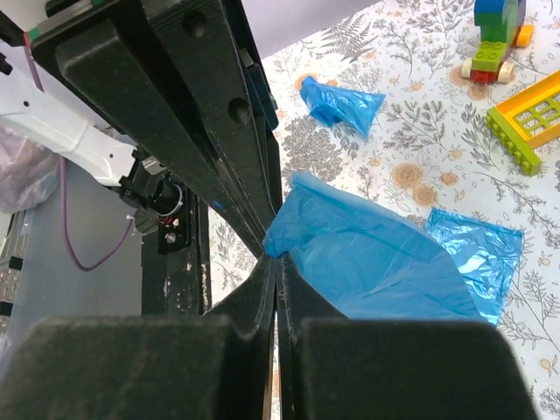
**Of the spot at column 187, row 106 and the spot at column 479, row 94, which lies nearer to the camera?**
The spot at column 187, row 106

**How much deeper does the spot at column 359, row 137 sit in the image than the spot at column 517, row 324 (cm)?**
Roughly 17.7 cm

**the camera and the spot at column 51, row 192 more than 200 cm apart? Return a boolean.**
False

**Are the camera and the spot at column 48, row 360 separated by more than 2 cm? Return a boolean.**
True

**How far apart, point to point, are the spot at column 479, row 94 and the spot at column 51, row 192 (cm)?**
Roughly 95.0 cm

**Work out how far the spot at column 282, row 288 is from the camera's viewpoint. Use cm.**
Roughly 10.1 cm

